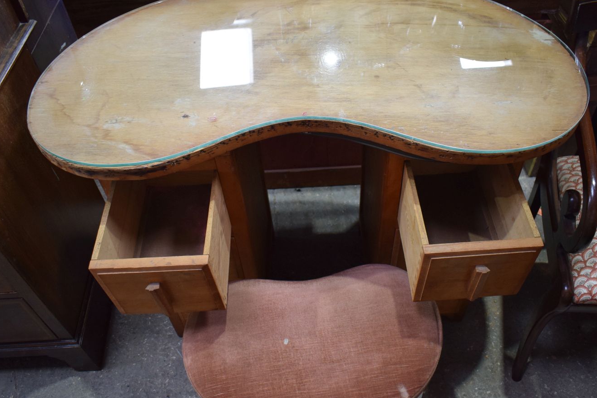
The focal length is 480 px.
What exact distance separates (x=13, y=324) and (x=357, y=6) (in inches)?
50.4

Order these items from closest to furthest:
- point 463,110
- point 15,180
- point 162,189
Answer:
point 463,110 < point 15,180 < point 162,189

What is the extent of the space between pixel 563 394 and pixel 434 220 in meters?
0.66

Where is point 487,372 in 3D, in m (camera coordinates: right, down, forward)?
(0.58, 0.53, 1.45)

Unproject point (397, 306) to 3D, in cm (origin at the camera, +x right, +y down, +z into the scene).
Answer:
(24, 26, 115)

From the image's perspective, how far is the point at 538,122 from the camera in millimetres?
973

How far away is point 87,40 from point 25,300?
0.69 metres

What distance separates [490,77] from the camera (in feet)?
3.50

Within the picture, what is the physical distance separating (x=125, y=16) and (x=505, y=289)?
3.90 ft

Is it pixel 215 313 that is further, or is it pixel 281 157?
pixel 281 157

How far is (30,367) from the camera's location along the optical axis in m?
1.56

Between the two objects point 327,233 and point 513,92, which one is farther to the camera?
point 327,233

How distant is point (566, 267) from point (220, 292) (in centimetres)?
82

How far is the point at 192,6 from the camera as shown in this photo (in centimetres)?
132

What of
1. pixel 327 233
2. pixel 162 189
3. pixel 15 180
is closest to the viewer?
pixel 15 180

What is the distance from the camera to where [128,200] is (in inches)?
49.2

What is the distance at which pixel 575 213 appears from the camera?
44.1 inches

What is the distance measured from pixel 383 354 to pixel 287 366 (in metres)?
0.22

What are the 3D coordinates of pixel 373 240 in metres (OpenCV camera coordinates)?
(0.24, 0.13, 1.51)

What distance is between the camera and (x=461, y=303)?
1.46m

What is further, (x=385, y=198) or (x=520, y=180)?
(x=520, y=180)

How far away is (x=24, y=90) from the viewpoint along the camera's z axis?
4.15 ft

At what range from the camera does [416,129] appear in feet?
3.17
